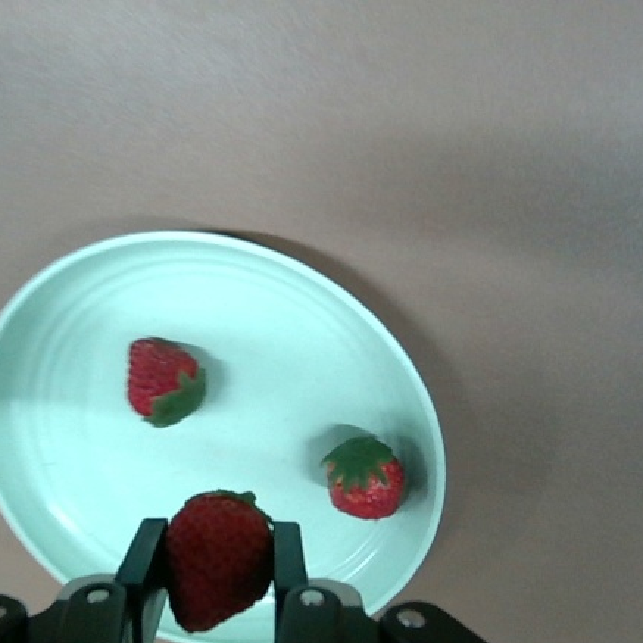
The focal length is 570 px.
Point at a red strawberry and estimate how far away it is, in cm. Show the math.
Position in the image: (218, 537)
Edge pixels: (215, 492), (224, 620)
Apparent size = sqrt((224 - 215)**2 + (620 - 492)**2) = 128 px
Actual size ~ 3.2 cm
Distance from the camera = focal length * actual size / apparent size = 570 * 3.2 / 128 = 14.2 cm
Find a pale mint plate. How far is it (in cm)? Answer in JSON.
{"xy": [306, 371], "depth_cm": 23.2}
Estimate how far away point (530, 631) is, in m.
0.27
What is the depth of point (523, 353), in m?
0.22
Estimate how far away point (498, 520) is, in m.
0.25
